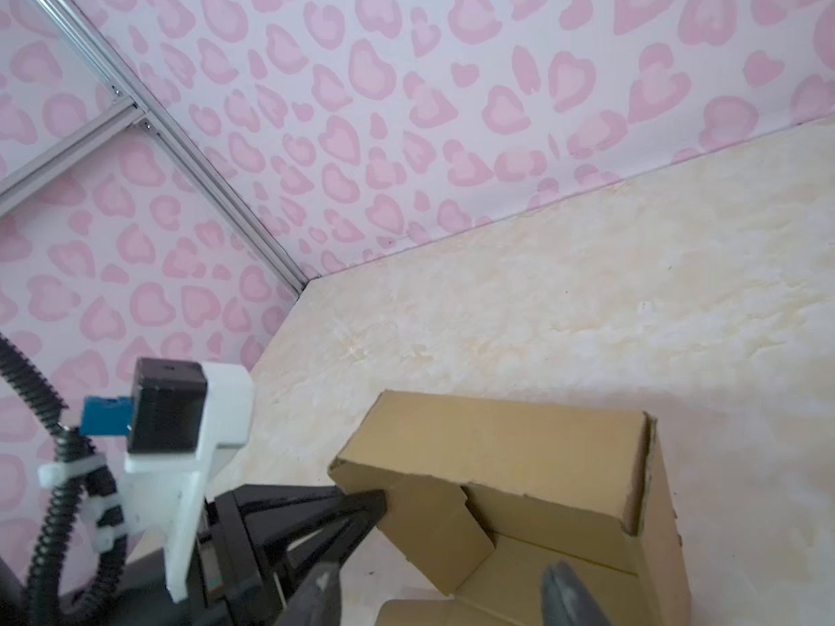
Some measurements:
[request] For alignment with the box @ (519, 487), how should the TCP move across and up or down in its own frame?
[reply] 35 millimetres to the right, 48 millimetres down
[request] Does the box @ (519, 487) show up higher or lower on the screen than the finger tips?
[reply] Higher
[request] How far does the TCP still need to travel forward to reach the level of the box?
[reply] About 75 millimetres
